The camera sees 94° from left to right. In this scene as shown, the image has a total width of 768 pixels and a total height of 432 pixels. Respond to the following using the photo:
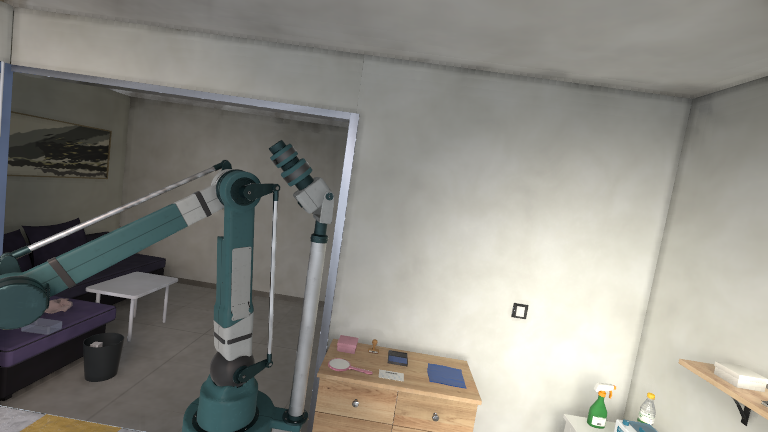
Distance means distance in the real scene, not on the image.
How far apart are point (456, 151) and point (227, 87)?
136.2 centimetres

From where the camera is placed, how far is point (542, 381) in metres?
2.094

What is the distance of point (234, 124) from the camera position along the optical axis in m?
4.985

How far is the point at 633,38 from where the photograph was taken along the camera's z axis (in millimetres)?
1392

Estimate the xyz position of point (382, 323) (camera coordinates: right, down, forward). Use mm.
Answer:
(-9, 637, 2116)

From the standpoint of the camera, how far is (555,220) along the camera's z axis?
2018 mm

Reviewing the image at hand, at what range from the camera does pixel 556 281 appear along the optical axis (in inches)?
80.50

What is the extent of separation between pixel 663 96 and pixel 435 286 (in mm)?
1619

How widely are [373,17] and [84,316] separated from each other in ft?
10.752

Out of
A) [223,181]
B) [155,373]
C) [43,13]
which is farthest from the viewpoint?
[155,373]

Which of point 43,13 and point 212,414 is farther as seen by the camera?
point 43,13

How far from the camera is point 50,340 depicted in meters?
2.634

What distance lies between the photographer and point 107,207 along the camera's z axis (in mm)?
4924

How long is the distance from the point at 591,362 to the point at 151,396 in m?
3.085

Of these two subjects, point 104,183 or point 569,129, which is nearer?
point 569,129

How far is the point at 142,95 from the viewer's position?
476.8 centimetres

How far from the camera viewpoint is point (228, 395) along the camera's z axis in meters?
1.134

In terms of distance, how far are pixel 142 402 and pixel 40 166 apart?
10.037 feet

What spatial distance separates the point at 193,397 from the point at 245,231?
7.876 feet

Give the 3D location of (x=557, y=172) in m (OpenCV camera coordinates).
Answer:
(0.970, -0.243, 1.997)

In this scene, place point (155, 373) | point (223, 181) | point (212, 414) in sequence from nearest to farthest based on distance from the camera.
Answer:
point (223, 181) → point (212, 414) → point (155, 373)

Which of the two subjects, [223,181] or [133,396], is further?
[133,396]

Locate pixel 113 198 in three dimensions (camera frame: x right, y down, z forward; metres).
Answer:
(-3.788, -0.245, 5.003)
